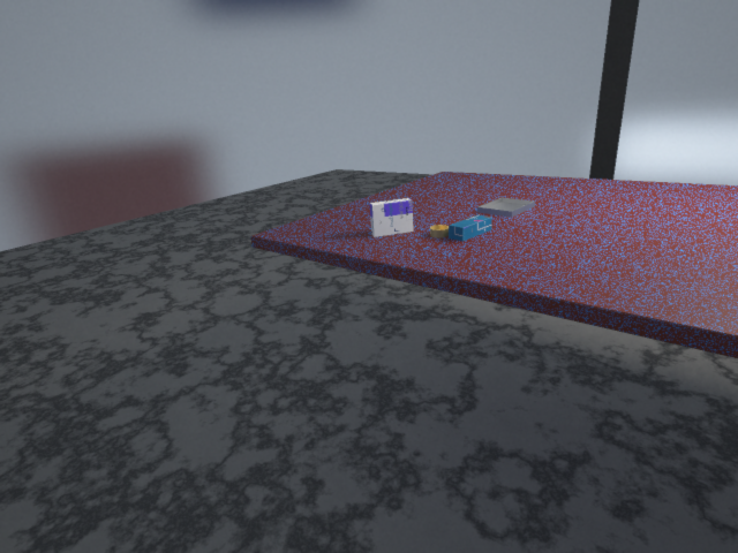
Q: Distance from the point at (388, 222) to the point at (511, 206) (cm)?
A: 36.5
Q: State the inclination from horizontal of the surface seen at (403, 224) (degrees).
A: 90
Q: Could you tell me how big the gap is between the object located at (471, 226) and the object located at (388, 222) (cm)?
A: 9.5
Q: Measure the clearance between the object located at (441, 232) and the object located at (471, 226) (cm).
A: 1.1
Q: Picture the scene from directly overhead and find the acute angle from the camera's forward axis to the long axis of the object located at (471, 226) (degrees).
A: 50
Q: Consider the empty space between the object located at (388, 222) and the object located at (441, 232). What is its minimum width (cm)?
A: 4.5
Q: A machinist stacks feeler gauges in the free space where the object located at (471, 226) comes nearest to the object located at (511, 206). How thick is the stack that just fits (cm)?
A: 11.4
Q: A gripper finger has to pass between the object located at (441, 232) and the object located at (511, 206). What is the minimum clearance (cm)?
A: 18.6
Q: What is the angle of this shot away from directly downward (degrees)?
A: 68
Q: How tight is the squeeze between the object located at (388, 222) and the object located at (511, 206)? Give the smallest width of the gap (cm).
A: 21.2
